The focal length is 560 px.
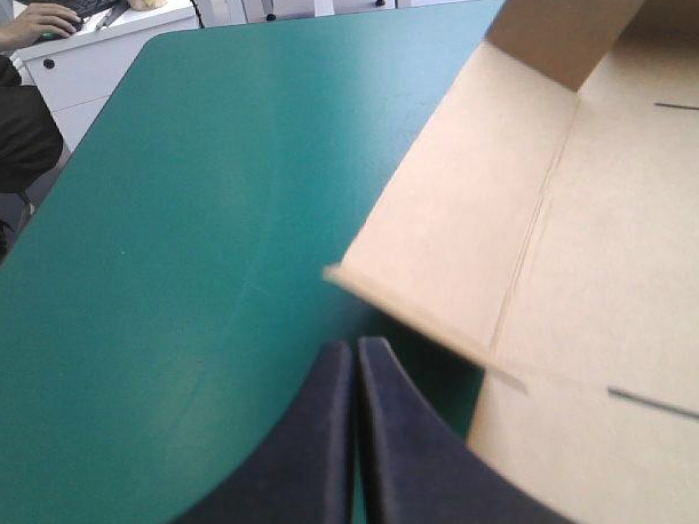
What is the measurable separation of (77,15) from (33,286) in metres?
1.05

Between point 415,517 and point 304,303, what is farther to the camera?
point 304,303

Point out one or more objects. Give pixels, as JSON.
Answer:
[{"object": "box", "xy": [603, 249]}]

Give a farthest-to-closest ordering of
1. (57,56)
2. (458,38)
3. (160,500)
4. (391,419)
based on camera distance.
(57,56)
(458,38)
(160,500)
(391,419)

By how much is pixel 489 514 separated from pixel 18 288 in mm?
403

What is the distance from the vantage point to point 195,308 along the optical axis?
358 mm

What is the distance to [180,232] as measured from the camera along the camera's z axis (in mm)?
411

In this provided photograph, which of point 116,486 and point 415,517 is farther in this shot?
point 116,486

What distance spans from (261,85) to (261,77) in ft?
0.06

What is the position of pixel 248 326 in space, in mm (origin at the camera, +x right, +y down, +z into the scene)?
(-61, 39, 344)

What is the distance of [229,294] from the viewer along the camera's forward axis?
363 millimetres

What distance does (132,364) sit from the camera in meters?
0.33

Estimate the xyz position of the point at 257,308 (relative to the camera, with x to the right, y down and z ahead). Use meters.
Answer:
(-0.057, 0.029, 0.353)

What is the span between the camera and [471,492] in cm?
6.7

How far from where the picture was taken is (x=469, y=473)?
0.07 metres

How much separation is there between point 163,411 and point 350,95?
1.107 ft

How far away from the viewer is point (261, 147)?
0.48 meters

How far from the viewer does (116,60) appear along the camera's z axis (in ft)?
4.11
